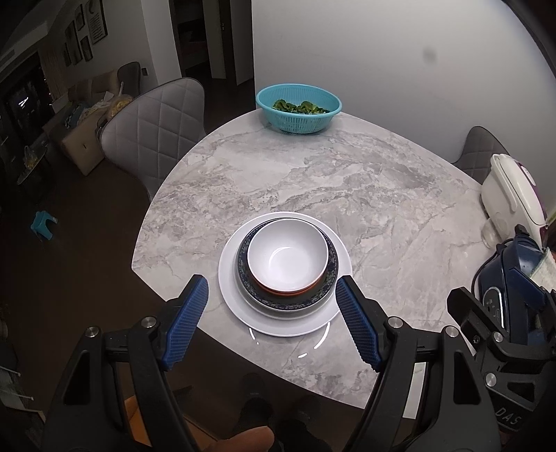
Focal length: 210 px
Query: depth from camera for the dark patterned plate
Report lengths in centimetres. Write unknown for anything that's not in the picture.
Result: 28.0 centimetres
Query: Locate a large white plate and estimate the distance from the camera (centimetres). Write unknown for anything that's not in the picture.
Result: (243, 313), 30.4 centimetres
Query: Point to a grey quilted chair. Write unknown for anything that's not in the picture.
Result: (156, 132)
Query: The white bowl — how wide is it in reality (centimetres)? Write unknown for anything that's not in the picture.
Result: 11.1 centimetres
